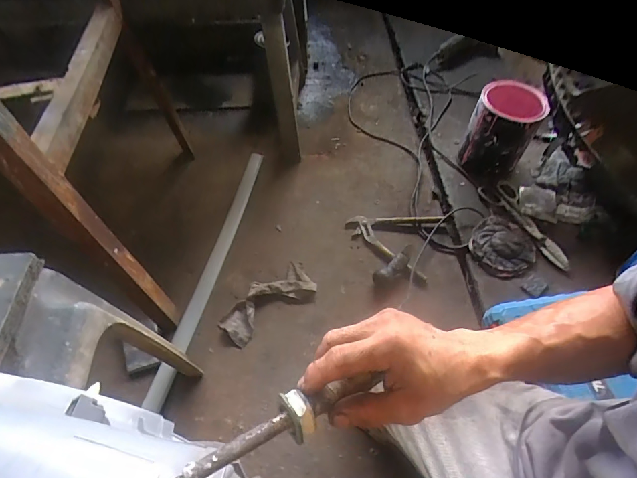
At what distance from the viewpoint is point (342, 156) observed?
108.8cm

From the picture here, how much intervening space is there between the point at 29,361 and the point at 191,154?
0.805 m

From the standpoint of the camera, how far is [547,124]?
3.499 feet

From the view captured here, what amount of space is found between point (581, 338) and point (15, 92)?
84.0 cm

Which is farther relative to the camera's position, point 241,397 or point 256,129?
point 256,129

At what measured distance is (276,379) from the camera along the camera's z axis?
75.3cm

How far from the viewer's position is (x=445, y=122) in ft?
3.777

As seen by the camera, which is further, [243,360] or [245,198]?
[245,198]

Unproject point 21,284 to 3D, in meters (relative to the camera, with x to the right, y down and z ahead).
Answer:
(-0.316, 0.049, 0.406)

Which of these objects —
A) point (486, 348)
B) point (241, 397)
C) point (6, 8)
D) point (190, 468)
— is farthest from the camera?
point (6, 8)

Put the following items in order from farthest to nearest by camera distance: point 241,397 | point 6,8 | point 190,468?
point 6,8 → point 241,397 → point 190,468

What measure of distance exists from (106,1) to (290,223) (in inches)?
23.38

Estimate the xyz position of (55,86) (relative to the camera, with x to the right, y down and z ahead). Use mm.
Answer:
(-423, -246, 614)

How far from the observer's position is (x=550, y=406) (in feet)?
1.521

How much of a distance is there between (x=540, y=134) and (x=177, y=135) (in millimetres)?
1013

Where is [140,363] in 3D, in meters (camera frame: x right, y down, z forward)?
(-0.352, 0.246, 0.757)

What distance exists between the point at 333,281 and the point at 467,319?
0.999 feet

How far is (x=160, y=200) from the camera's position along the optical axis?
3.340 ft

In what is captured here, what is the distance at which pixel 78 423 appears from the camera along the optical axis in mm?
286

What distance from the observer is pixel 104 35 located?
70.4 cm

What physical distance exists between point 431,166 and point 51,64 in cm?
112.3

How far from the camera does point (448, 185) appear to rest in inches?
40.70

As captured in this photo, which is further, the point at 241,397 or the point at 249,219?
the point at 249,219
